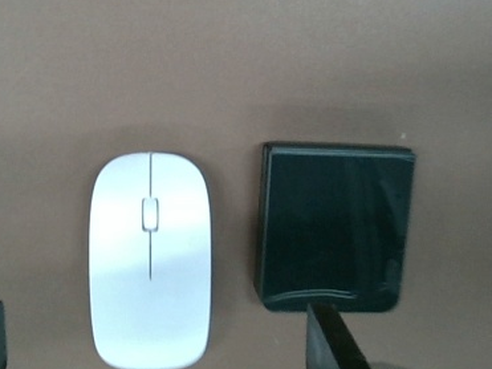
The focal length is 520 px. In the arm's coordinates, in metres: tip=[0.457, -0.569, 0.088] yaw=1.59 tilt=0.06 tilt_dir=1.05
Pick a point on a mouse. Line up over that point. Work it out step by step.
Mouse: pixel (150, 206)
Spot straight below the gripper: (158, 257)
Offset right in the image ≈ -0.003 m
Offset up in the image ≈ 0.024 m
Image right, in the arm's axes = (cos(yaw), sin(yaw)) = (cos(1.59), sin(1.59)) = (-0.019, 1.000)
Image up, in the arm's axes = (-sin(yaw), cos(yaw)) = (-1.000, -0.019)
Move = offset right × image right + offset up × image up = -0.003 × (-0.019, 1.000) + 0.024 × (-1.000, -0.019) = (-0.024, -0.003) m
Target = tip + move = (0.457, -0.569) + (-0.024, -0.003) = (0.433, -0.572) m
Distance to move = √((-0.024)² + (-0.003)²) = 0.024 m
Lined up to begin with (within 0.02 m)? 0.024 ≥ 0.02, so no
